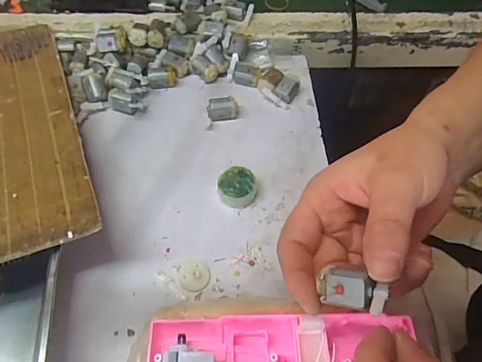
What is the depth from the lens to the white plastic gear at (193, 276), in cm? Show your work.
Edges: (177, 278), (211, 278)
Physical span parallel to the image plane ≈ 2.6 cm
Span in pixels = 211 - 177 = 34 px
Focal length ≈ 410 px
Distance = focal length * physical span / span in pixels = 410 * 2.6 / 34 = 31.4 cm
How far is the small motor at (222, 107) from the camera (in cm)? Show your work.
Edges: (206, 109), (239, 109)
Physical span parallel to the image plane ≈ 3.2 cm
Span in pixels = 239 - 206 = 33 px
Distance = focal length * physical span / span in pixels = 410 * 3.2 / 33 = 39.8 cm
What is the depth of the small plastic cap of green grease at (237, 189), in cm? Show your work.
Edges: (237, 165), (237, 208)
Physical span parallel to the image plane ≈ 3.7 cm
Span in pixels = 208 - 165 = 43 px
Distance = focal length * physical span / span in pixels = 410 * 3.7 / 43 = 35.3 cm
